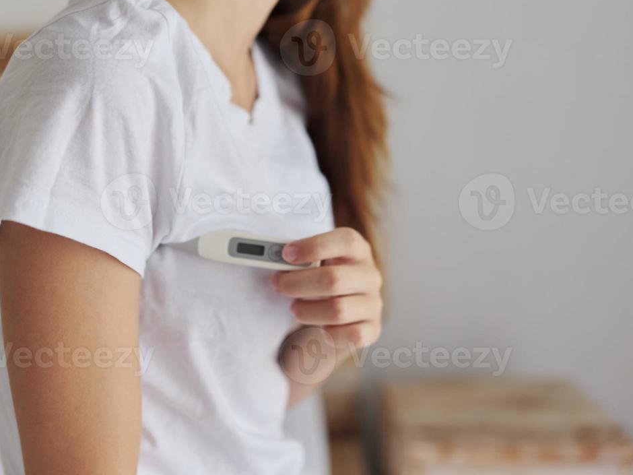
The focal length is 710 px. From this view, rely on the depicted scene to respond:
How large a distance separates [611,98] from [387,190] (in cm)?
61

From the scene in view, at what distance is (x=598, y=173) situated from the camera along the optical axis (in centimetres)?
176

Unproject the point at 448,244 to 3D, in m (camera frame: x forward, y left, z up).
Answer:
(1.82, -0.34, -0.02)

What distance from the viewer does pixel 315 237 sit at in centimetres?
66

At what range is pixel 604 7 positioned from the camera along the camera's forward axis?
169 centimetres

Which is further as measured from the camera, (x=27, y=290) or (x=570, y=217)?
(x=570, y=217)

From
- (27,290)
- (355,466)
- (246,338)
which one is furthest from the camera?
(355,466)

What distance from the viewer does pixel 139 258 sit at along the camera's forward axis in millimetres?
522

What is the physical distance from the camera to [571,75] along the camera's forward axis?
1724 mm

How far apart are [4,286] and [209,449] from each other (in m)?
0.26

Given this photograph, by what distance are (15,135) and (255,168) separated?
248mm

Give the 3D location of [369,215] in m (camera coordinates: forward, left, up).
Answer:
(1.02, -0.08, 0.03)

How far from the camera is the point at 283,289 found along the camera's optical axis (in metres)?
0.66

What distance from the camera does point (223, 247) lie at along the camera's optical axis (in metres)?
0.59

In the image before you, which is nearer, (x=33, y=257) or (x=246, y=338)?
(x=33, y=257)

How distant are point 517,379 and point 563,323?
19cm

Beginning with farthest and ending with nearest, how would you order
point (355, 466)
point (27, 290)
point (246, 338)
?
point (355, 466), point (246, 338), point (27, 290)

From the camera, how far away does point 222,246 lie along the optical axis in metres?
0.59

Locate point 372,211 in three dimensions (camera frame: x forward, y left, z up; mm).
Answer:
(1039, -81, 38)

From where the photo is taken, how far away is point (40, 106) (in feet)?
1.60

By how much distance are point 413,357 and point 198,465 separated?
4.29 ft

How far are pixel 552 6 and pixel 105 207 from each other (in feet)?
4.87

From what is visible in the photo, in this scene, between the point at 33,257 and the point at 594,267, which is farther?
the point at 594,267
